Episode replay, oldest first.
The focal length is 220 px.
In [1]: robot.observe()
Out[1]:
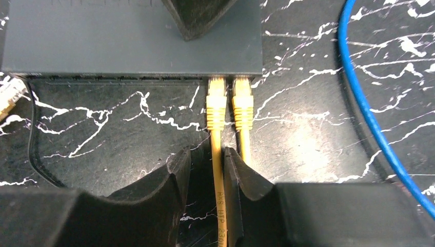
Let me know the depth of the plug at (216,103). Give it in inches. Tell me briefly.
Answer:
Maybe 5.9 in.
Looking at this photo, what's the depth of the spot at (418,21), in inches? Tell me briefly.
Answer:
Estimated at 7.1 in.
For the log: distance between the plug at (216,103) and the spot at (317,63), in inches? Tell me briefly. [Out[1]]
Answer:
3.4 in or so.
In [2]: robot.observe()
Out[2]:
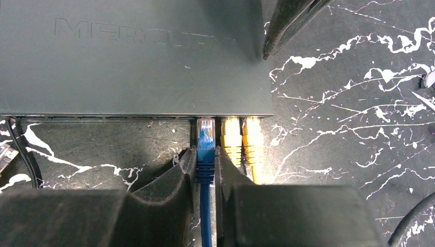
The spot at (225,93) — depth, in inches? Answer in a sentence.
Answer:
The depth is 5.8 in.
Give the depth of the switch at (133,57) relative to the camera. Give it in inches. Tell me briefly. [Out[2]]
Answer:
About 5.2 in.
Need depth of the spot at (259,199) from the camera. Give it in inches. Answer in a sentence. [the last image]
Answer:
It's roughly 1.3 in from the lens.
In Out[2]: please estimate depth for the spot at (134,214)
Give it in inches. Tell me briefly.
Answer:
Looks like 1.7 in.
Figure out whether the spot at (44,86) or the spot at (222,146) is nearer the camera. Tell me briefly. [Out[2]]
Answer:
The spot at (44,86), I think.
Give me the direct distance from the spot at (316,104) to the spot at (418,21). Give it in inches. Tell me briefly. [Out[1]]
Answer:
Just about 4.5 in.
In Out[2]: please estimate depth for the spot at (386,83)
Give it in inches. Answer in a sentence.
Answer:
It's about 9.4 in away.
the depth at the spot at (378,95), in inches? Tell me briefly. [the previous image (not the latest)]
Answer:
Around 6.7 in.
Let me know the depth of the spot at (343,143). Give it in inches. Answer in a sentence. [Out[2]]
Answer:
I'd say 8.1 in.
